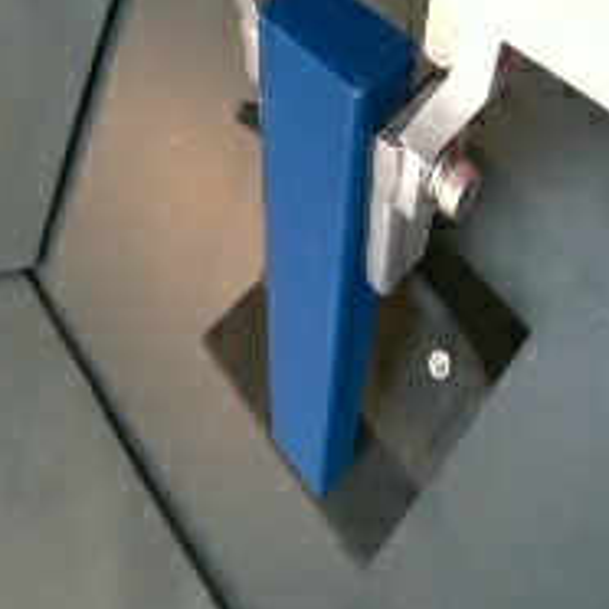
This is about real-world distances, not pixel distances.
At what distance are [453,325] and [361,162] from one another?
0.071 m

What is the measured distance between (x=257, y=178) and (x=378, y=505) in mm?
146

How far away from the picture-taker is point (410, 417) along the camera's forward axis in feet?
0.801

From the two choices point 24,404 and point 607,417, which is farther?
point 24,404

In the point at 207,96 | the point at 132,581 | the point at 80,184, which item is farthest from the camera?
the point at 80,184

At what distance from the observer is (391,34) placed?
0.118m

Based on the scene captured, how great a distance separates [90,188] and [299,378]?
0.250 metres

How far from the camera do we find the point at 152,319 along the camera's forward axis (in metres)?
0.344

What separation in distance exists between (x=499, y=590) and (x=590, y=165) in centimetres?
14.9

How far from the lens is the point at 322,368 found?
16.8cm

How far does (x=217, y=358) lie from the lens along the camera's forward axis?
0.875 ft

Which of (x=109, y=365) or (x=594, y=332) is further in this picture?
(x=109, y=365)

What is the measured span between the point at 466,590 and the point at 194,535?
182 millimetres

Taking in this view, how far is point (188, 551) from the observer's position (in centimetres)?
34.4

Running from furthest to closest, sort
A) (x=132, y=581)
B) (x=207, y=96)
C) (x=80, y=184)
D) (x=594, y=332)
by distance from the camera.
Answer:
(x=80, y=184)
(x=132, y=581)
(x=207, y=96)
(x=594, y=332)

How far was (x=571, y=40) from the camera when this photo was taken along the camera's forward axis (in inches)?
2.66

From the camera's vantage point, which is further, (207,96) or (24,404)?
(24,404)

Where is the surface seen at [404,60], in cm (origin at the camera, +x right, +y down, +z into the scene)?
(2.3, -4.1, 11.4)

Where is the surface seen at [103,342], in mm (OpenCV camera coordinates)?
(-146, 21, 375)

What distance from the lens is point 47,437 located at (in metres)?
0.366

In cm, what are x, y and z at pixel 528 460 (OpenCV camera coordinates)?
(10.0, 5.2, 22.3)

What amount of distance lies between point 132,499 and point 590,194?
0.306m

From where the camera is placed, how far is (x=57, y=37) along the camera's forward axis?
333mm
